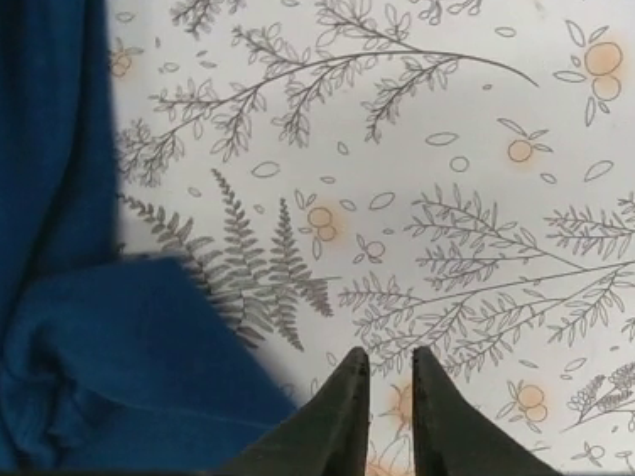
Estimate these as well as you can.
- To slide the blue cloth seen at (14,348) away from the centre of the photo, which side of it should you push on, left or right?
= right
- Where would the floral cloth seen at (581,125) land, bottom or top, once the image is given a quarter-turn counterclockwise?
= top
